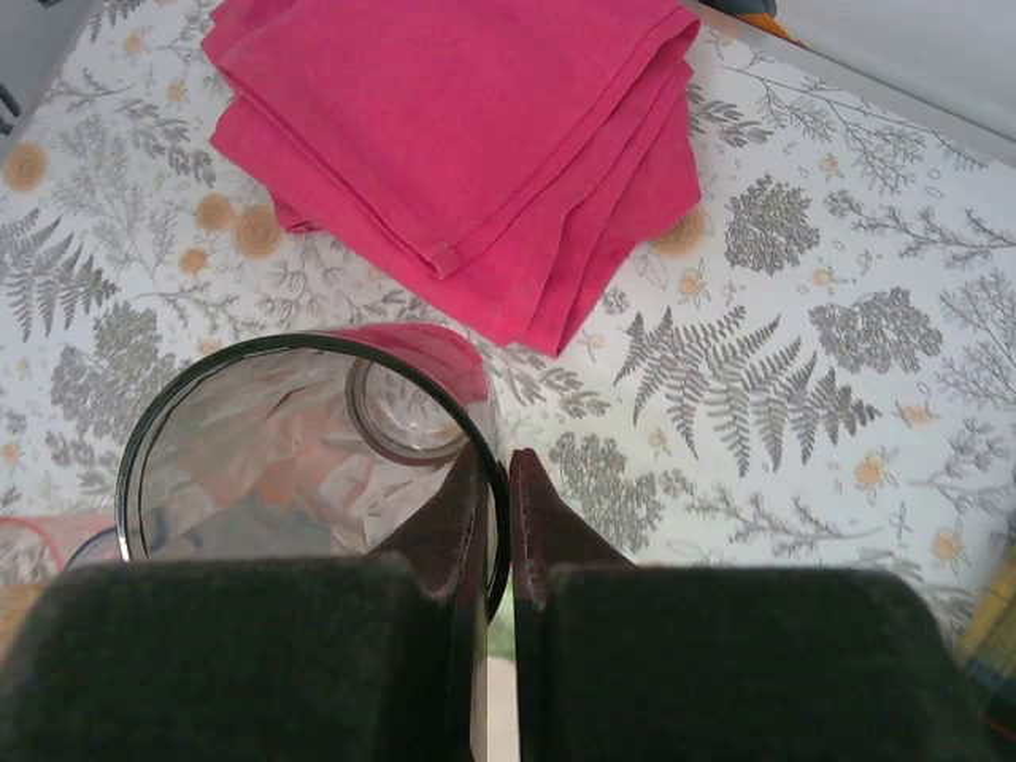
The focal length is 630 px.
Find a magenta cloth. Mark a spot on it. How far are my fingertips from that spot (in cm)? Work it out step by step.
Where the fingertips would meet: pixel (503, 459), depth ≈ 14.9 cm
Magenta cloth: pixel (481, 146), depth ≈ 38.9 cm
Ahead = object depth - fingertip depth = 38.9 - 14.9 = 24.0 cm
Right of the fingertips ≈ -1.7 cm
Down from the fingertips ≈ -16.4 cm
Straight-line distance = √(ahead² + right² + down²) = √(24.0² + (-1.7)² + (-16.4)²) = 29.1 cm
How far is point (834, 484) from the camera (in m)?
0.373
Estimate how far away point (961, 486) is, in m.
0.361
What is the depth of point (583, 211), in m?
0.386
